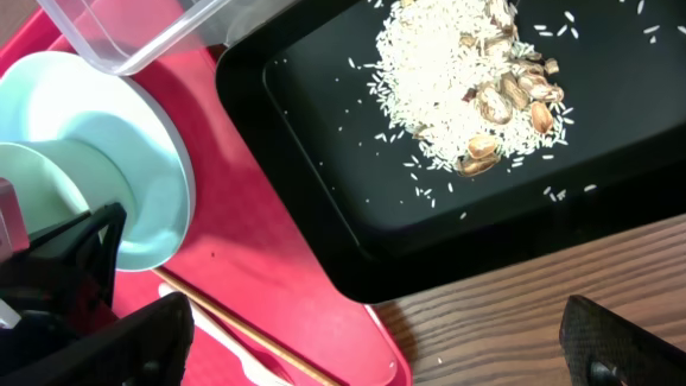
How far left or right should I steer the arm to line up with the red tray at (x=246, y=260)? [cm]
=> Left by 11.1 centimeters
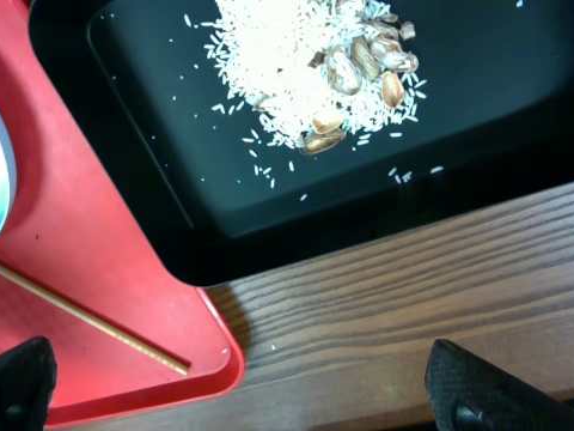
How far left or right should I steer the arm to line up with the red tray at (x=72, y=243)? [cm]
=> Left by 13.5 centimeters
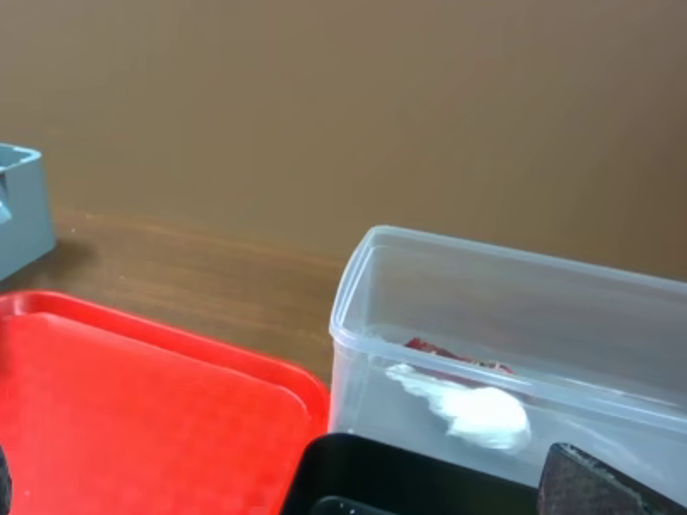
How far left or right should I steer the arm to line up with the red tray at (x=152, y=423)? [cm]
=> Left by 8.2 centimeters
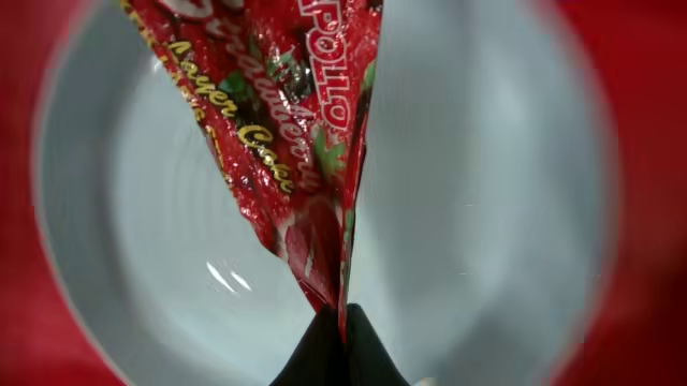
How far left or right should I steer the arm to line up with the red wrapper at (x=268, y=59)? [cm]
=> Left by 1.5 centimeters
